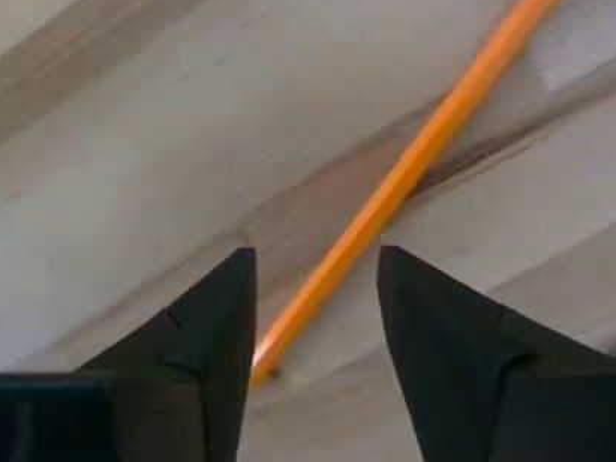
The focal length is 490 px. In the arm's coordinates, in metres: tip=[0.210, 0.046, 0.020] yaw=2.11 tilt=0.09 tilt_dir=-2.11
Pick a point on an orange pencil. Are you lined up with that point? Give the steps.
Orange pencil: at (516, 27)
Going straight down, the gripper lands at: (323, 219)
Error right in the picture ≈ 0.047 m
Error up in the picture ≈ 0.053 m
Picture right, in the arm's axes = (cos(yaw), sin(yaw)) = (cos(2.11), sin(2.11)) = (-0.513, 0.858)
Picture up, in the arm's axes = (-sin(yaw), cos(yaw)) = (-0.858, -0.513)
Move = error right × picture right + error up × picture up = 0.047 × (-0.513, 0.858) + 0.053 × (-0.858, -0.513) = (-0.070, 0.013) m
Goal = tip + move = (0.210, 0.046) + (-0.070, 0.013) = (0.140, 0.059) m
Distance to move = √((-0.070)² + 0.013²) = 0.071 m
Lined up (within 0.02 m)? 0.071 ≥ 0.02, so no
